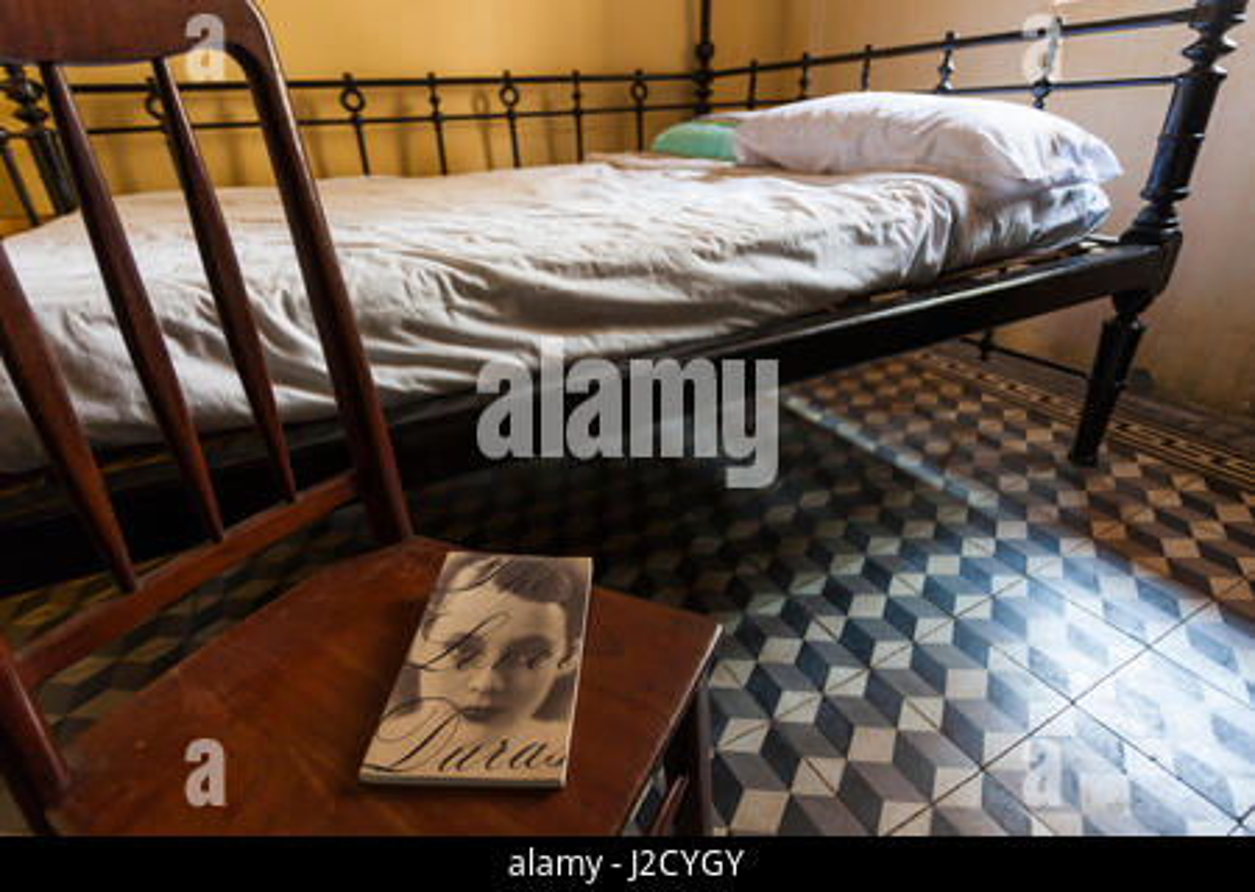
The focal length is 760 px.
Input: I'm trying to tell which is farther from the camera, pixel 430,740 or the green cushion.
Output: The green cushion.
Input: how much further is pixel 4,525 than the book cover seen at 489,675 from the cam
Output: 4.8 inches.
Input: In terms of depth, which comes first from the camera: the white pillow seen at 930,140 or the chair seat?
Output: The chair seat.
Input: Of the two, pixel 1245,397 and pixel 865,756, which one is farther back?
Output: Pixel 1245,397.
